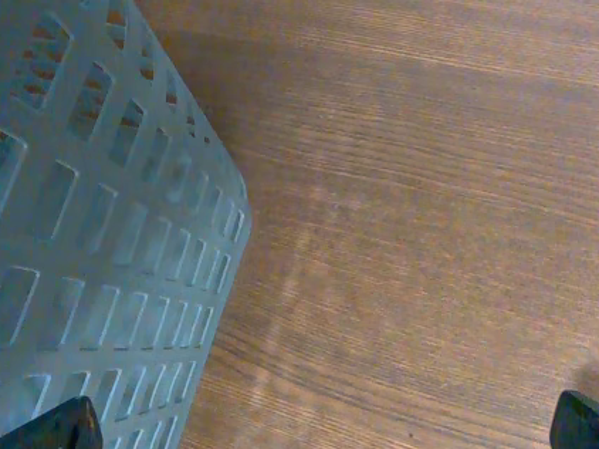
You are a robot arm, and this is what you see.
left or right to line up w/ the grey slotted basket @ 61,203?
Left
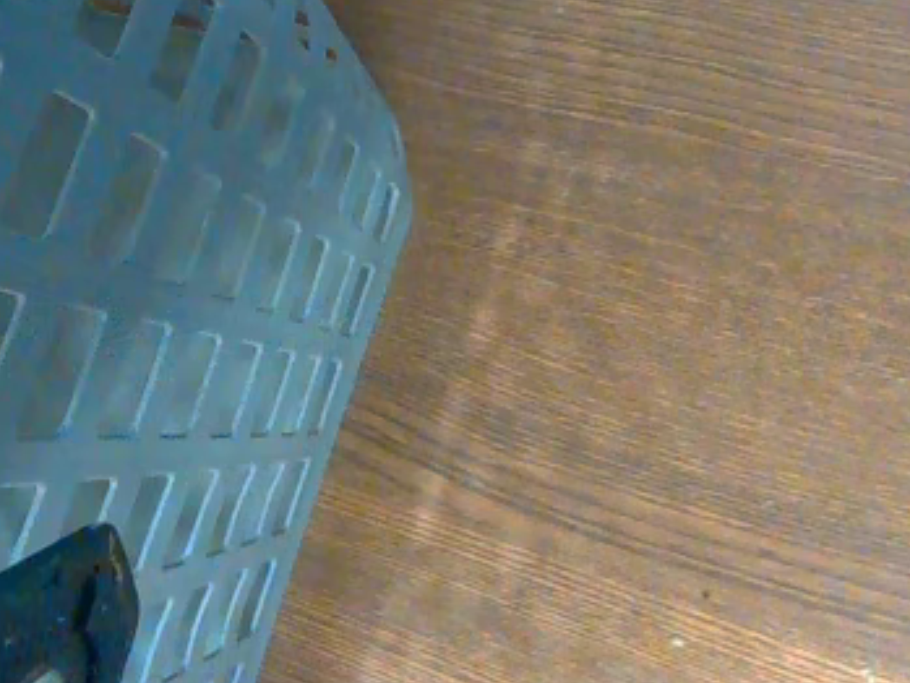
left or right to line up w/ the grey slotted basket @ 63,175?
Left
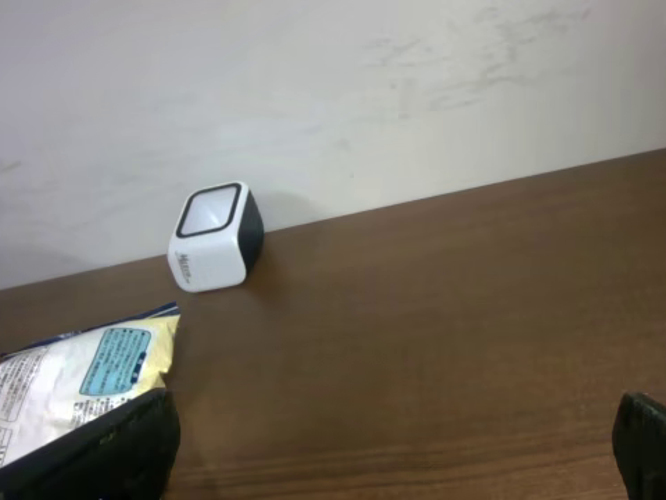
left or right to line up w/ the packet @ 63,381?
Left
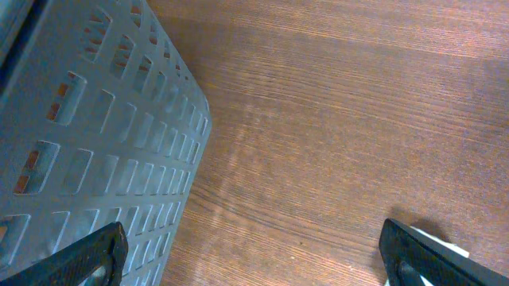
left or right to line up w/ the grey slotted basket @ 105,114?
Left
